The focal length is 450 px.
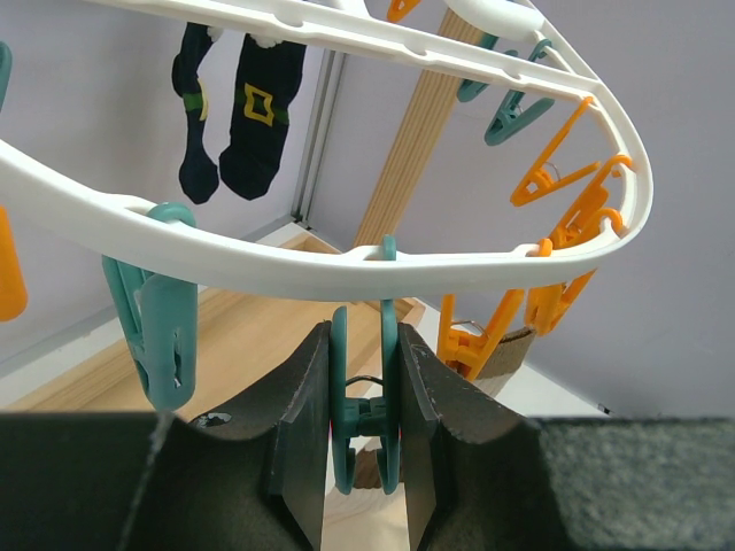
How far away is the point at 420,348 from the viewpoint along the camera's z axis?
12.2 cm

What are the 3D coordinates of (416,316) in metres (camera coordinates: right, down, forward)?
(0.107, 0.060, 0.688)

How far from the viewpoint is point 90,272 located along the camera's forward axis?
552 millimetres

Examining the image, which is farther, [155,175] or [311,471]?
[155,175]

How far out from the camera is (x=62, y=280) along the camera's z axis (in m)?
0.52

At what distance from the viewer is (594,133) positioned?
2.004 ft

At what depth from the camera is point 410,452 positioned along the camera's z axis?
0.328 ft

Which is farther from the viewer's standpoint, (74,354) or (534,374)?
(534,374)

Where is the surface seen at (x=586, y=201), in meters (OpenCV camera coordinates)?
(0.141, -0.043, 0.259)

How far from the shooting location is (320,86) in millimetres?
776

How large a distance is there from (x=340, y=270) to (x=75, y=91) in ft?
1.36

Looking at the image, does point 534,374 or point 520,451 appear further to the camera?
point 534,374

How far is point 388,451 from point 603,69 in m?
0.61

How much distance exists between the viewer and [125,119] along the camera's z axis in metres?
0.48

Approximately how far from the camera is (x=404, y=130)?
0.56m

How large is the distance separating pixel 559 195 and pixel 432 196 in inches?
8.16

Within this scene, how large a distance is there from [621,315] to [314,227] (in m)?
0.59

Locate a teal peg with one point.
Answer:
(365, 396)
